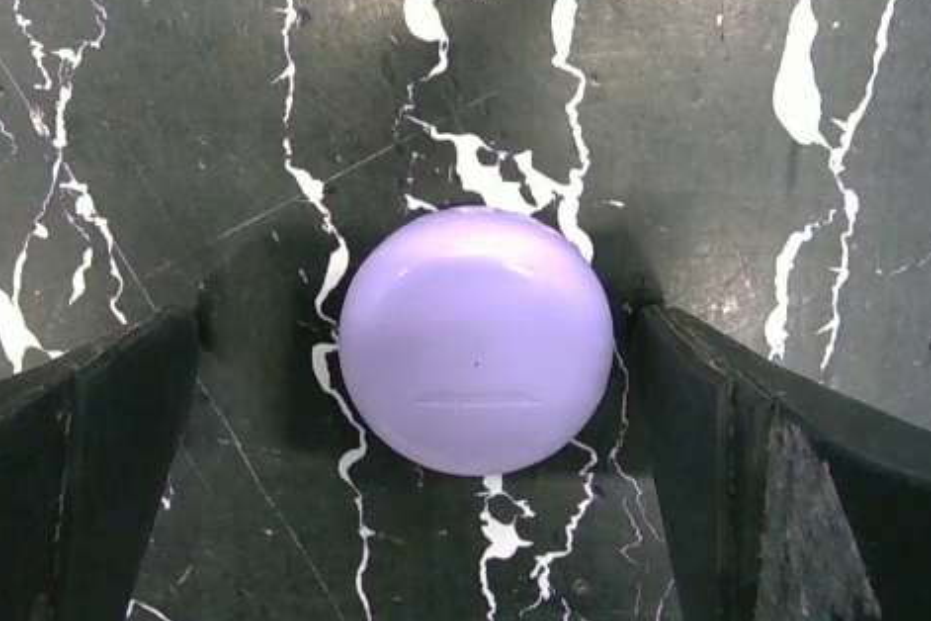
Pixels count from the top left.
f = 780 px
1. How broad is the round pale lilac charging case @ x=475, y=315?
About 4.7 centimeters
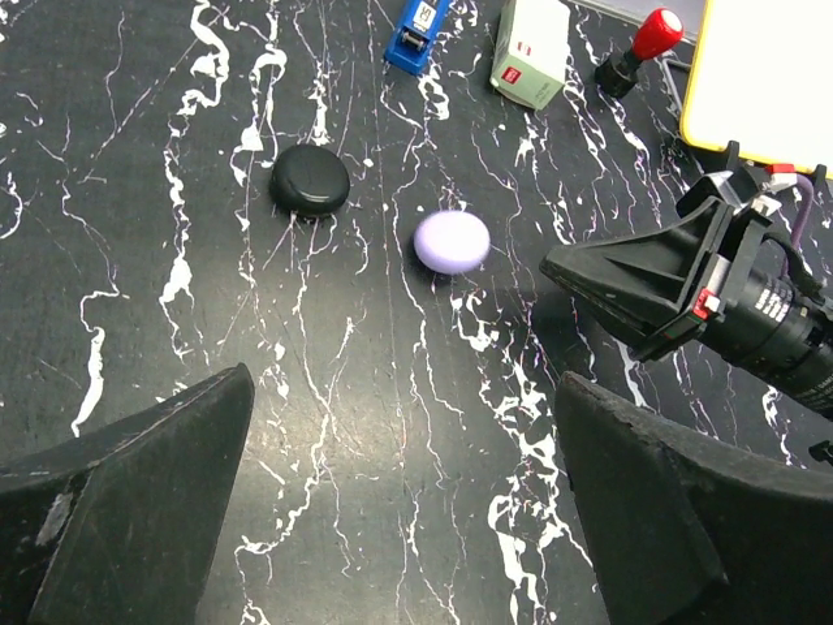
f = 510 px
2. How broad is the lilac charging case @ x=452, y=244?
About 5.1 centimeters
